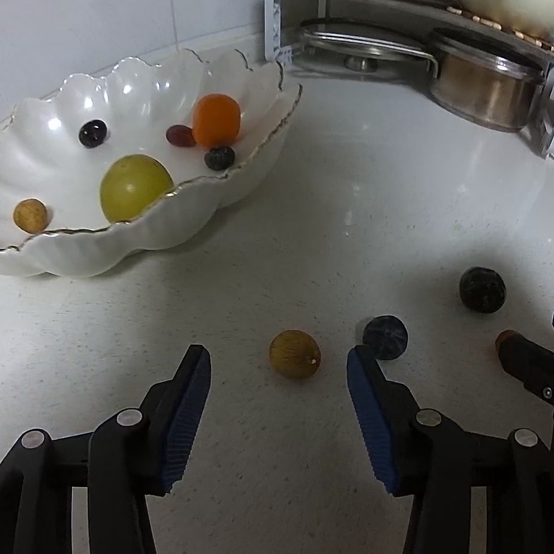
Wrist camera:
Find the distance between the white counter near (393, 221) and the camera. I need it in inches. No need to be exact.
~9 inches
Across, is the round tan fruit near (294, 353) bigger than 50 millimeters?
nope
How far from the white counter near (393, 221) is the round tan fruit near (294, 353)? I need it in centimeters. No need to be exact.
~13 centimeters
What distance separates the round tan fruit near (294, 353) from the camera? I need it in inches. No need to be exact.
~6 inches
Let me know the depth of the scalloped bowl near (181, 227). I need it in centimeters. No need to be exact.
~17 centimeters
